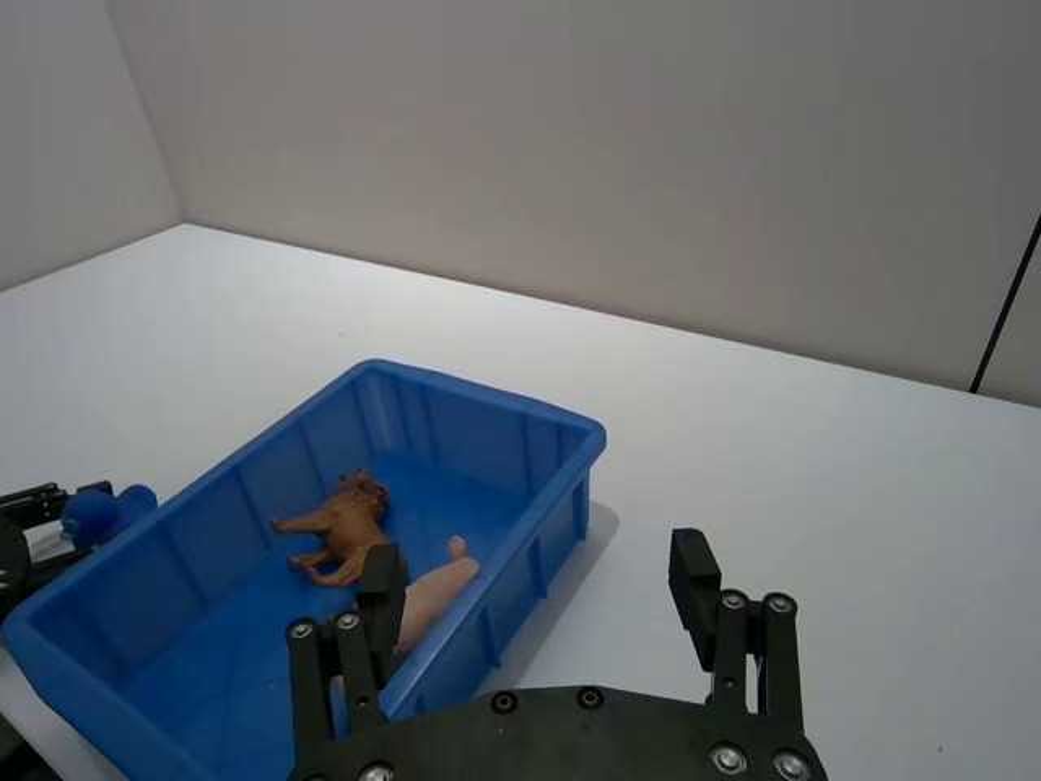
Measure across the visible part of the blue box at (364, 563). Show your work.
Physical size: about 25.1 cm
Endpoints: (98, 751), (578, 413)
Size in pixels = sqrt((578 - 98)^2 + (751 - 413)^2) = 587 px
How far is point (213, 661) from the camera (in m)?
0.321
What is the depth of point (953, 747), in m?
0.267
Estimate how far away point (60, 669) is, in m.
0.247
